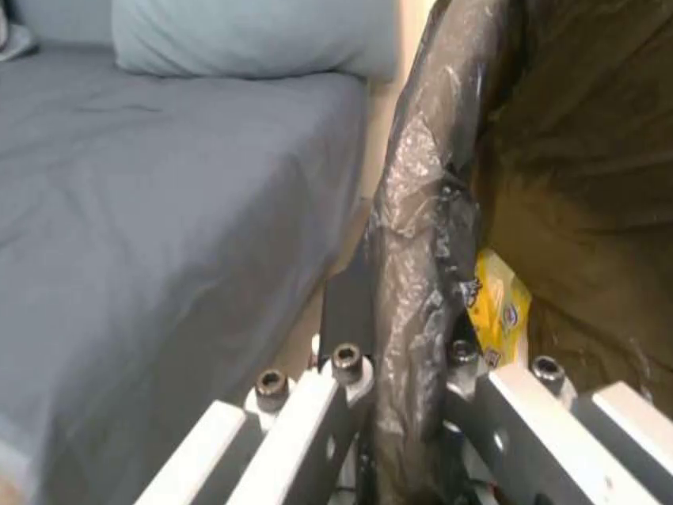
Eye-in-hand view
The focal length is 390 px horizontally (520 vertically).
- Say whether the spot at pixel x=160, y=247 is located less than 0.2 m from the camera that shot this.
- No
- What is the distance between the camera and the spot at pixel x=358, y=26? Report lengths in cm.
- Its depth is about 75.1 cm.
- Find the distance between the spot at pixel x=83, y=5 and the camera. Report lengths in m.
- The camera is 0.973 m from the spot at pixel x=83, y=5.
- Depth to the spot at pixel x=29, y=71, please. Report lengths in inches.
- 35.7 in or so.
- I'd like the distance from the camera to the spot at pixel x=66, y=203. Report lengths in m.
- Depth: 0.498 m.
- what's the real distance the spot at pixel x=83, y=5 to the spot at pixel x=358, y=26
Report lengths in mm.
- Close to 712 mm.
